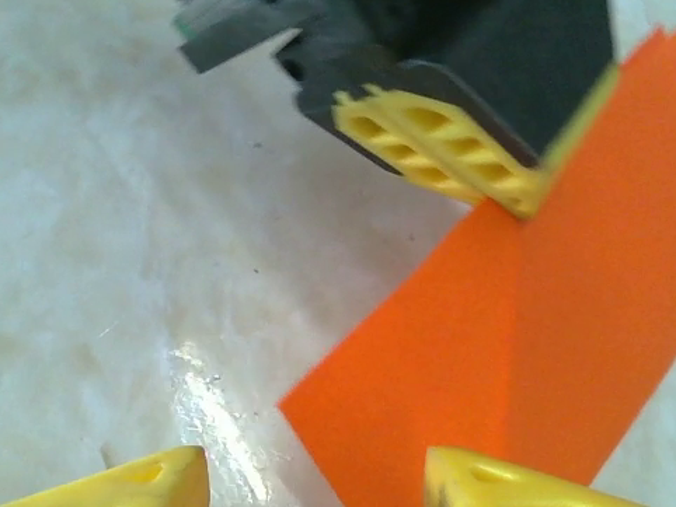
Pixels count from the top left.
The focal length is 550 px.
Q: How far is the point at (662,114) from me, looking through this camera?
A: 17.9 cm
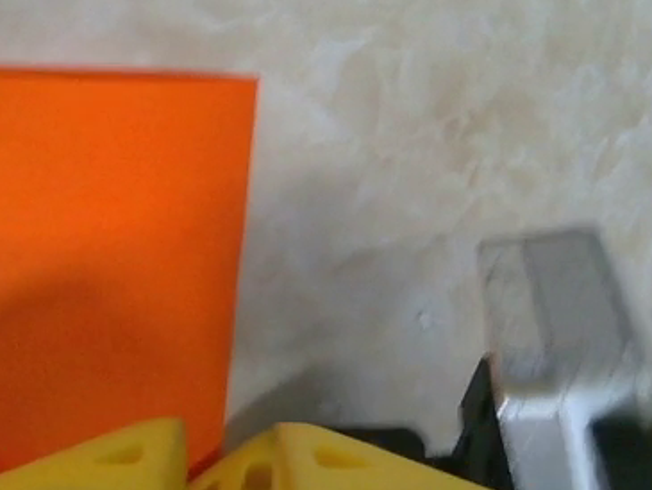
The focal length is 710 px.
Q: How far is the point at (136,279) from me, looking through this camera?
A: 16.0 cm
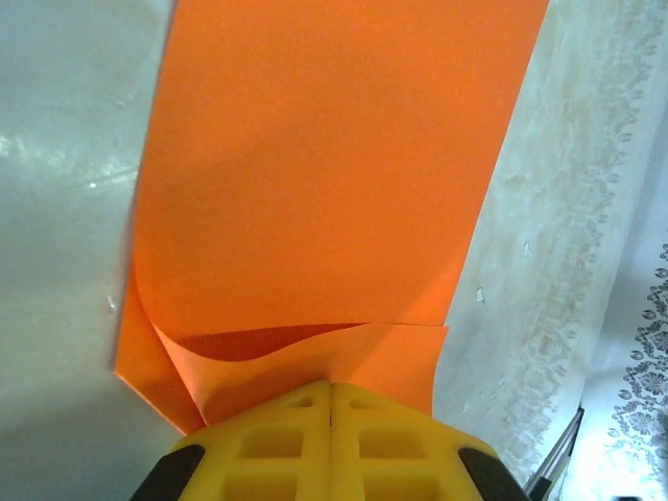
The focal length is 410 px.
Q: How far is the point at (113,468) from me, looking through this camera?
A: 6.1 cm
